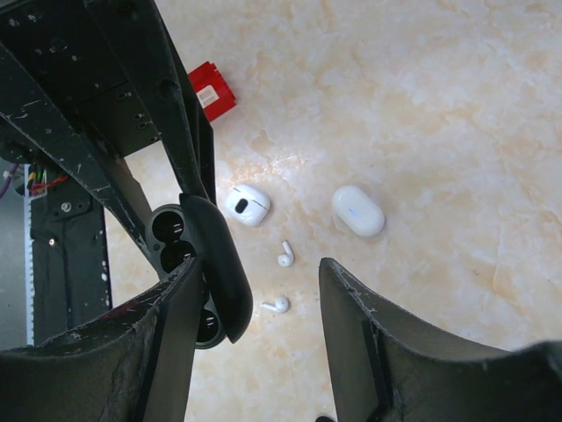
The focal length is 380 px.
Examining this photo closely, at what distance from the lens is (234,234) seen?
48.0 centimetres

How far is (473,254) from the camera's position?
1.362 ft

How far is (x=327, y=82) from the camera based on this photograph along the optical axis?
506mm

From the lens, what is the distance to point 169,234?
0.169 m

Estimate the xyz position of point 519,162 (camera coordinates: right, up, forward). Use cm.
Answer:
(26.7, 5.5, 42.9)

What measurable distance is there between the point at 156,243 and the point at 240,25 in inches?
19.29

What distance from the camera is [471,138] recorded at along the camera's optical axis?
1.467ft

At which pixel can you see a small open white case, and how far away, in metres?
[248,204], 0.459 metres

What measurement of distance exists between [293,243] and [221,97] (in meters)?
0.218

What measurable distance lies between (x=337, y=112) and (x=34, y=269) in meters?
0.471

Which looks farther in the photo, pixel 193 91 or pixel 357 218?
pixel 357 218

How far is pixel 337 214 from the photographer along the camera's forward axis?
1.500ft

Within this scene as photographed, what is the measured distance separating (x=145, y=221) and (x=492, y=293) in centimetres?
37.1

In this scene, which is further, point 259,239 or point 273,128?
point 273,128

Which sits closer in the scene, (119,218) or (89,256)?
(119,218)

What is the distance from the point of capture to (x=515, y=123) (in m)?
0.441

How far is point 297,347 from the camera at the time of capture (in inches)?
16.90

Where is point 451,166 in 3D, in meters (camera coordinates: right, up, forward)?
(0.198, 0.051, 0.444)
